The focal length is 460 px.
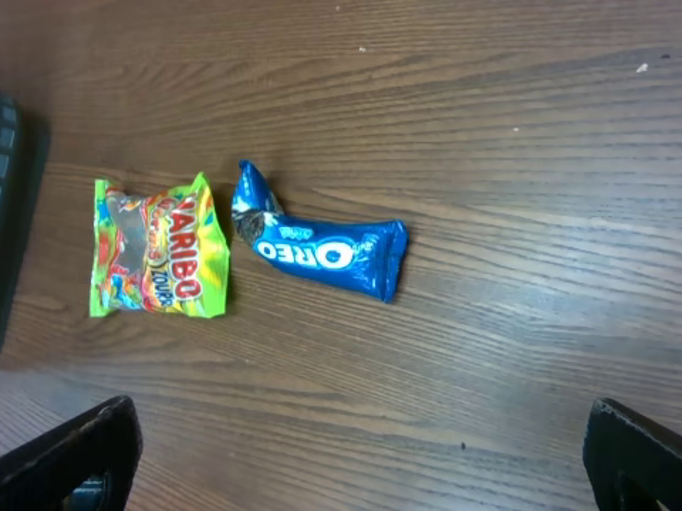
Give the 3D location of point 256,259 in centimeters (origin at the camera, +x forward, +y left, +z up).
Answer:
(42.5, 7.7, -0.3)

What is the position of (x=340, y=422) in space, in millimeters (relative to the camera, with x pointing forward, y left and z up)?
(368, 0, -133)

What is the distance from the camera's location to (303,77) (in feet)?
1.398

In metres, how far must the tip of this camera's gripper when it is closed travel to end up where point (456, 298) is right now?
0.256

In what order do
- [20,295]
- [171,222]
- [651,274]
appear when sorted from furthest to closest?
1. [20,295]
2. [171,222]
3. [651,274]

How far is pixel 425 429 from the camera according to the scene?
0.336m

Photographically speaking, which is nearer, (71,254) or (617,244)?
(617,244)

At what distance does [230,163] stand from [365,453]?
0.291 meters

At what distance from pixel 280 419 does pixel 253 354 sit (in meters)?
0.061

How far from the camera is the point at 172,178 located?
1.598ft

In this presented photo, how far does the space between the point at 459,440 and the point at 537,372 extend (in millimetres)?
74

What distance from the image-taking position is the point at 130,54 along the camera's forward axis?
0.546 m

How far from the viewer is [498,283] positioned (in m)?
0.324

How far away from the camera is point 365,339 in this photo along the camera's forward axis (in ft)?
1.202

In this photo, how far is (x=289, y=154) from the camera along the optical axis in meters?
0.422

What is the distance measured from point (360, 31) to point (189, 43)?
208mm

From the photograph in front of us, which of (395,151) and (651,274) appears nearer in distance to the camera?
(651,274)

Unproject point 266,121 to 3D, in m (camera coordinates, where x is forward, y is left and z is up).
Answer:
(0.439, 0.070, 0.127)

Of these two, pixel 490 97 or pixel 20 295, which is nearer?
pixel 490 97

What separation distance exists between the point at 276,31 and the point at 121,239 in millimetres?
258

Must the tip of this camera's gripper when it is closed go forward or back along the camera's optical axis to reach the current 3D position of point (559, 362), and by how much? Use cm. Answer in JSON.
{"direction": "forward", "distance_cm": 20.6}

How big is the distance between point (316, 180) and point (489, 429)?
242 millimetres

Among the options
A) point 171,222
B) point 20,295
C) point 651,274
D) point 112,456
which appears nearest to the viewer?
point 112,456

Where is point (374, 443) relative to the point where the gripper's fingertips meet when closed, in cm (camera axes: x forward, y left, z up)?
(25.8, -2.2, -11.0)

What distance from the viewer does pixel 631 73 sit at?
0.301 meters

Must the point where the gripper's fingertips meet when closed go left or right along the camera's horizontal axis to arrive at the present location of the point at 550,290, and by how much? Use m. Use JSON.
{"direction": "right", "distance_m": 0.139}

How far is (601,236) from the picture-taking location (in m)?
0.298
